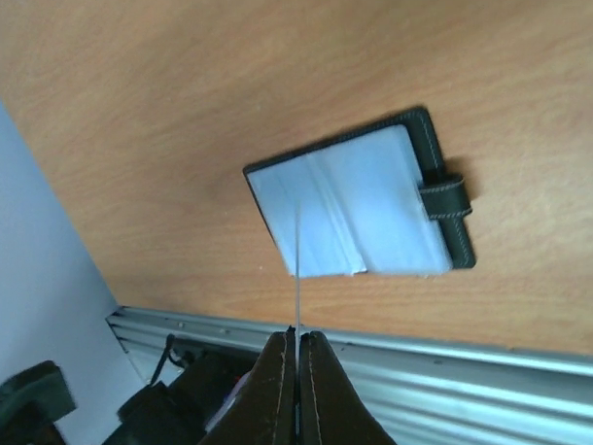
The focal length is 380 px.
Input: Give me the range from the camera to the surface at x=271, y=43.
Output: It's 24.5 cm away.
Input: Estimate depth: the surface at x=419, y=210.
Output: Roughly 22.4 cm.
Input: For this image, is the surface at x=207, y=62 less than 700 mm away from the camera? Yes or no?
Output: yes
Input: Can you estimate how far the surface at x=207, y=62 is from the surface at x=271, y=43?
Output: Around 6.4 cm, point to point.
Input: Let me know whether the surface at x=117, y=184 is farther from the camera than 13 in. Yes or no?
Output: yes
